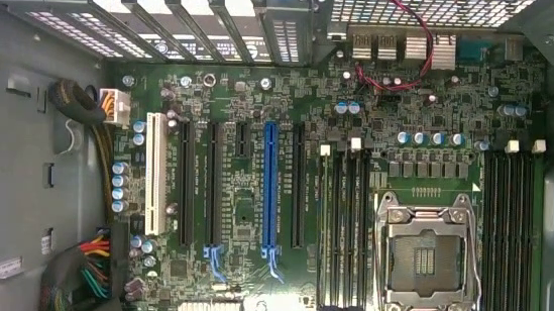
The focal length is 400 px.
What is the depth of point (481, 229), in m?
0.30
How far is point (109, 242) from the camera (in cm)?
27.1
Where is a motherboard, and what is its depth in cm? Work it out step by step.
Position in the image: (284, 192)
Endpoints: (127, 222), (540, 212)
Size in pixels = √((540 - 127)² + (222 - 212)²) = 413 px
Physical size ≈ 31.2 cm
Distance = focal length · physical size / size in pixels = 400 · 31.2 / 413 = 30.2 cm
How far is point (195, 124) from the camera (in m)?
0.29
